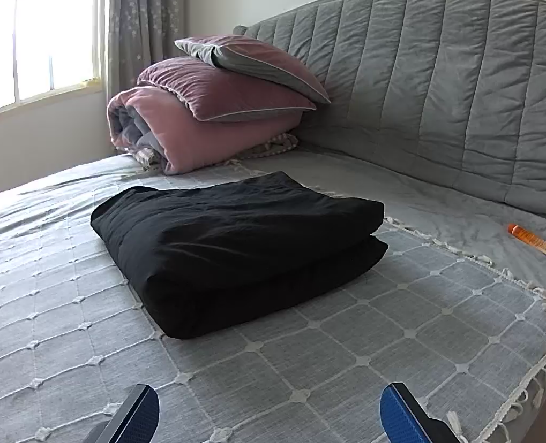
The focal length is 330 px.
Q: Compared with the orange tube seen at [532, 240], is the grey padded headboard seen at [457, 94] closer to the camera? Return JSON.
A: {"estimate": false}
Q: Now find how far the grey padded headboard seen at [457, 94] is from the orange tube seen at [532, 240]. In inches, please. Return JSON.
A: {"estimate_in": 17.7}
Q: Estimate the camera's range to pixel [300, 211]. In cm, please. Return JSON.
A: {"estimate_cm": 40.6}
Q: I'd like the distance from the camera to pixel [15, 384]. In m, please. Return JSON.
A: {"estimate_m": 0.241}
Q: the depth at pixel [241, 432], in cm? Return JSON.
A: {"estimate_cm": 21.8}
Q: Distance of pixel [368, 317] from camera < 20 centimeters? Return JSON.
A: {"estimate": false}
